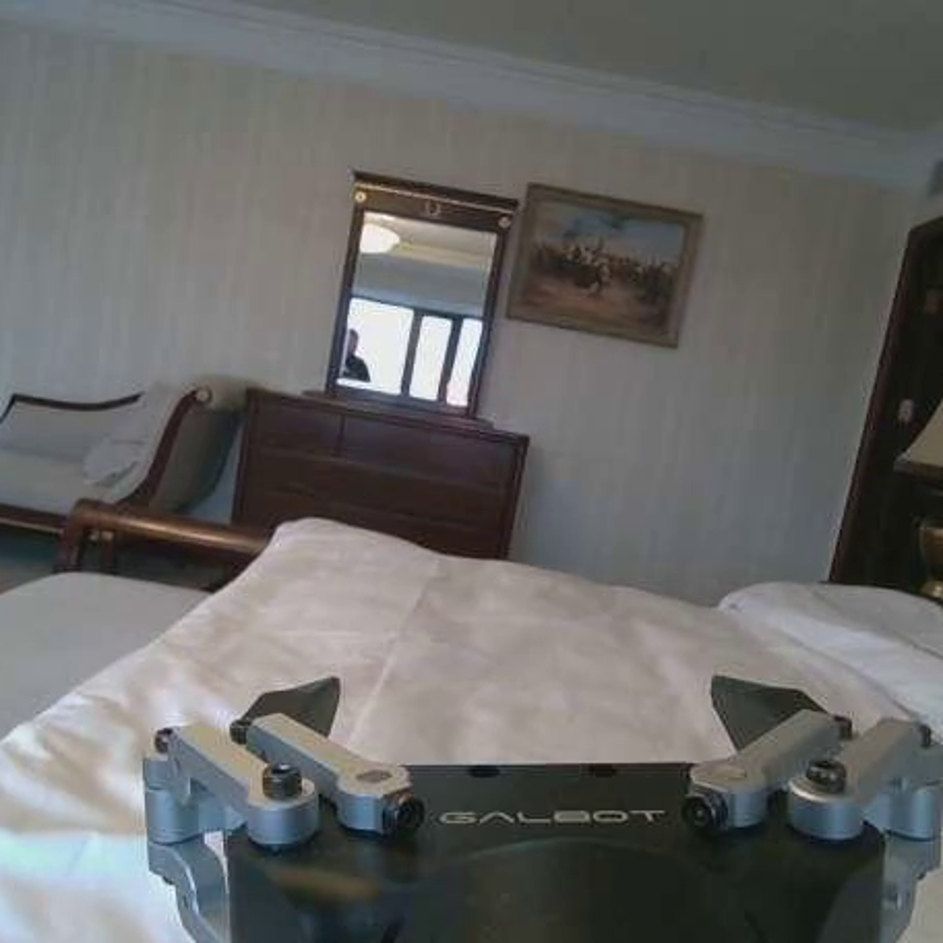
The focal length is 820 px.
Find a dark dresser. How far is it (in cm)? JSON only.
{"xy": [427, 480], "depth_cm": 335.1}
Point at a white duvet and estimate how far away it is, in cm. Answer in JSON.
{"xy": [9, 879], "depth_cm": 49.8}
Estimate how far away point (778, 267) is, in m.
3.728
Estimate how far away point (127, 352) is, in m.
3.728
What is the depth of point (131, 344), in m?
3.725
